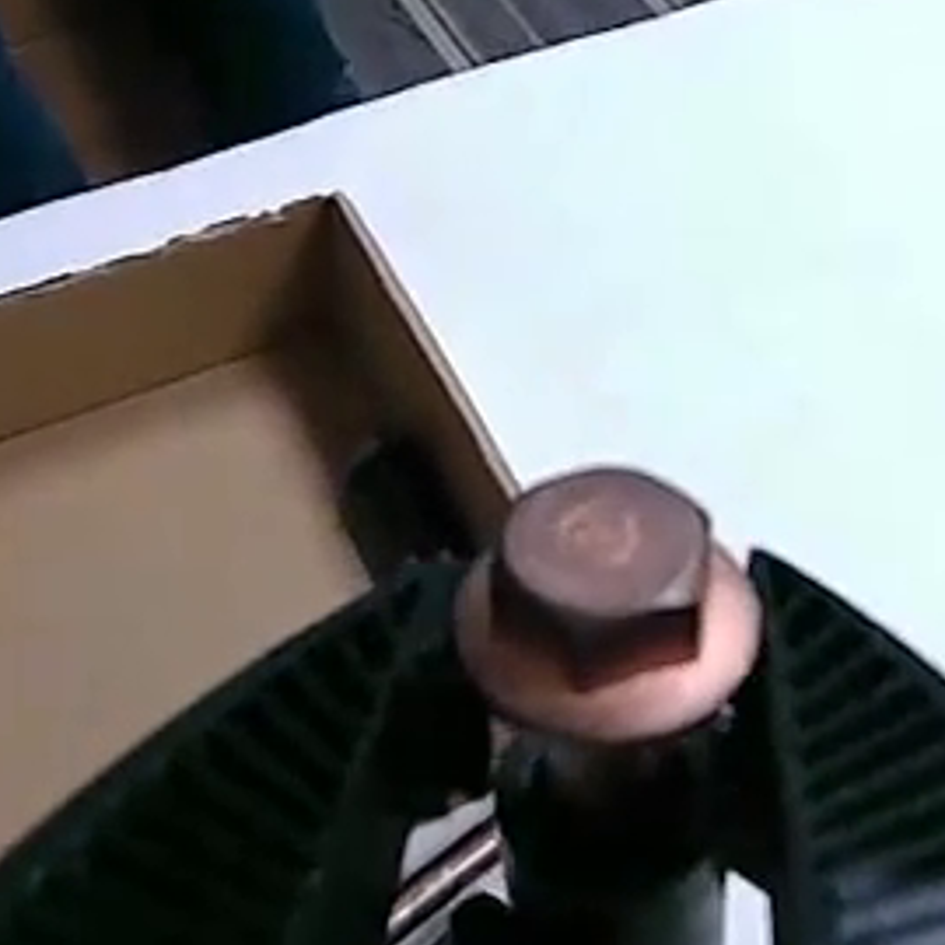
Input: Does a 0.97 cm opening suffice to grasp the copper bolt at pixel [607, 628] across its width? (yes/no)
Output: no
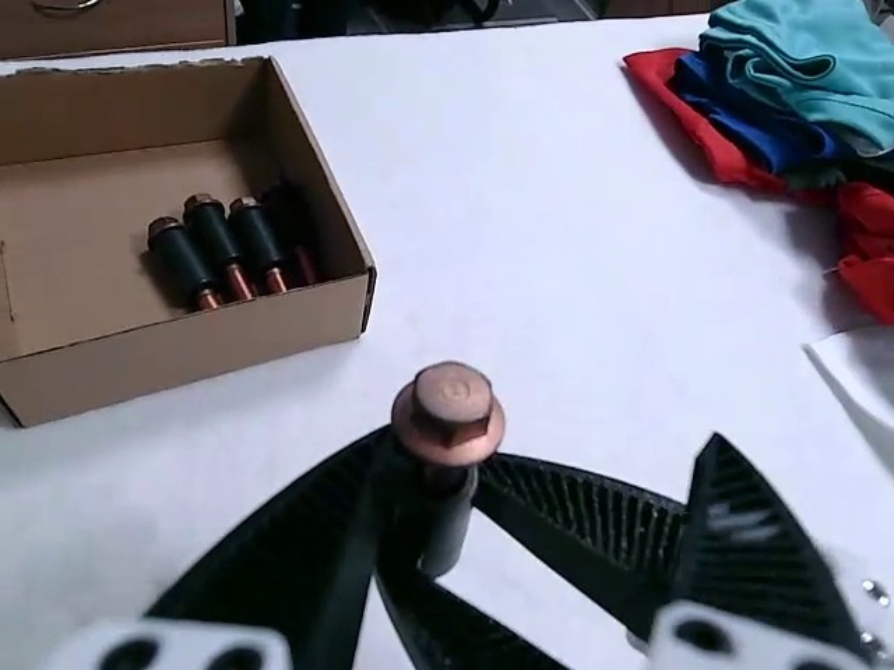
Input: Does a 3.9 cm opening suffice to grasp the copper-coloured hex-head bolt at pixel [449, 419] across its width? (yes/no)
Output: yes
